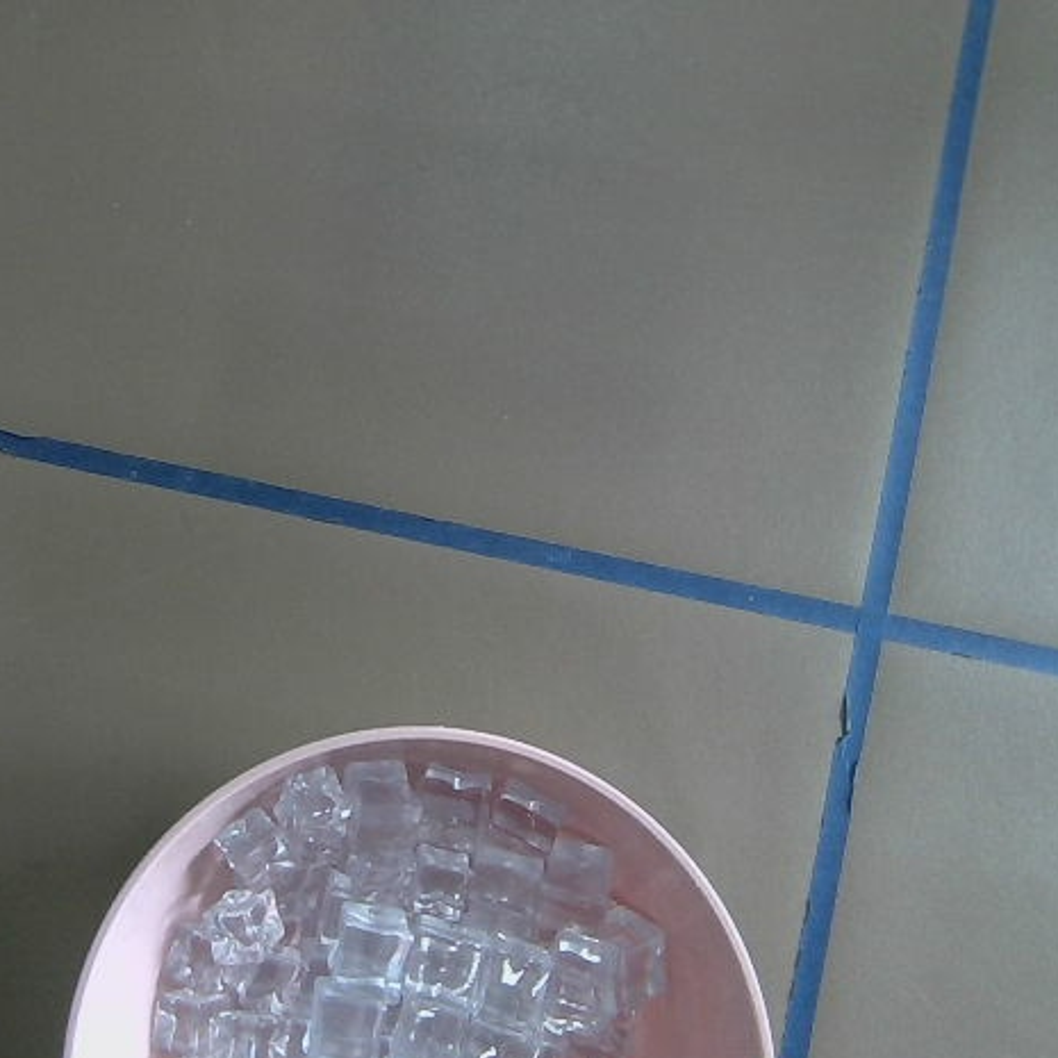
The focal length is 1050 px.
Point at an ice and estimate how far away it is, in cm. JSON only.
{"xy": [240, 922], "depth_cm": 34.6}
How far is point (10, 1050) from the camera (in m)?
0.394
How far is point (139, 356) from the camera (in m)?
0.416
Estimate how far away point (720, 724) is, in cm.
40.2
